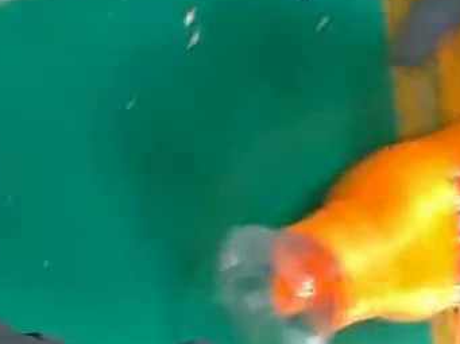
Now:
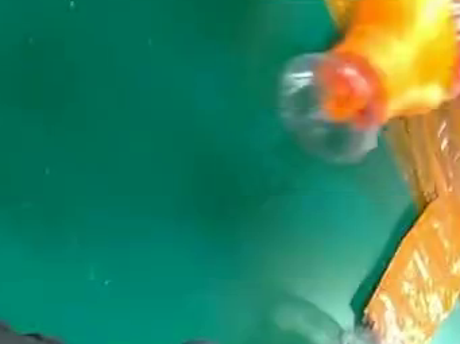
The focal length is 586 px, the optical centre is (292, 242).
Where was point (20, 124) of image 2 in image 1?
[27, 210]
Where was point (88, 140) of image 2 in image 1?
[98, 245]
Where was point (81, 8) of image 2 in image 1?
[138, 109]
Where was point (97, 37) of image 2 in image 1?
[146, 141]
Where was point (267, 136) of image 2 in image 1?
hidden
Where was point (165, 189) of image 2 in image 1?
[168, 317]
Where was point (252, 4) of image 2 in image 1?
[325, 149]
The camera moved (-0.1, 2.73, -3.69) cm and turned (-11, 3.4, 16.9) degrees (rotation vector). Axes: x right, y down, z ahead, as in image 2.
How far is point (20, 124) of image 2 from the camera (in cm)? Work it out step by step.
Same point in image 1: (27, 210)
Lens distortion: small
With the camera's turn undone = (27, 210) rotated by (11, -3.4, -16.9) degrees = (-35, 182)
Shift in y = 182 - 124 = 58 px
Pixels from centre = 182 - 242 = -60 px
Depth = (focal length * move down - pixels from centre * move ahead) / shift = (586 * 2.73 - (-60) * (-3.69)) / 58 = (1599.78 - 221.4) / 58 = 1378.38 / 58 = 23.8 cm
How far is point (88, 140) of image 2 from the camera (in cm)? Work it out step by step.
Same point in image 1: (98, 245)
Lens distortion: small
With the camera's turn undone = (98, 245) rotated by (11, -3.4, -16.9) degrees = (50, 196)
Shift in y = 196 - 140 = 56 px
Pixels from centre = 196 - 242 = -46 px
Depth = (focal length * move down - pixels from centre * move ahead) / shift = (586 * 2.73 - (-46) * (-3.69)) / 56 = (1599.78 - 169.74) / 56 = 1430.04 / 56 = 25.5 cm
